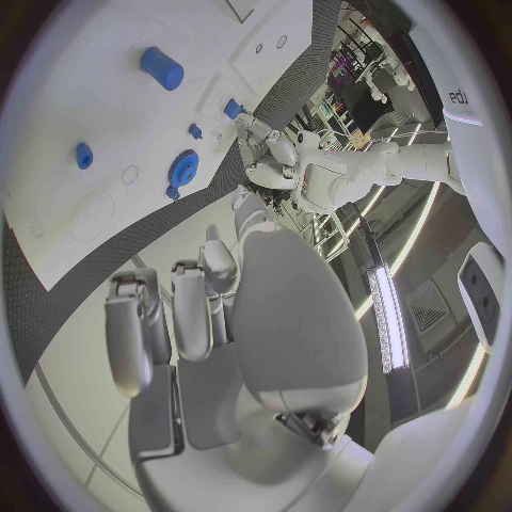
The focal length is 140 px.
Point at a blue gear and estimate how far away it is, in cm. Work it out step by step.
Pixel: (182, 170)
Opposite edges: (175, 186), (193, 150)
Apparent size = sqrt((193 - 175)^2 + (186 - 150)^2) = 40 px
Physical size ≈ 6.0 cm
Depth = focal length * physical size / apparent size = 140 * 6.0 / 40 = 21.0 cm
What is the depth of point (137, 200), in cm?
17.6
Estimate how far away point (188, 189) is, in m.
0.310
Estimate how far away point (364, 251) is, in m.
2.425
